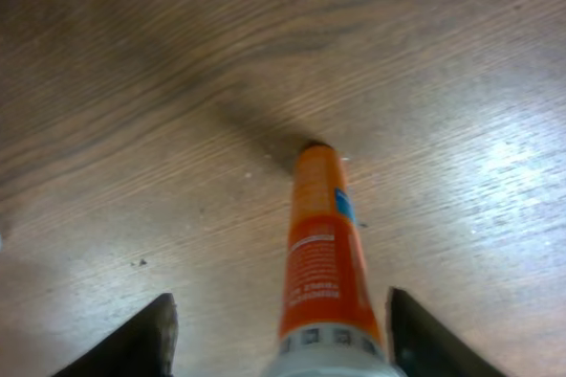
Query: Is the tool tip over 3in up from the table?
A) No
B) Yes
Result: B
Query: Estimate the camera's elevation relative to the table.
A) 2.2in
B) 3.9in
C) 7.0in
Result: C
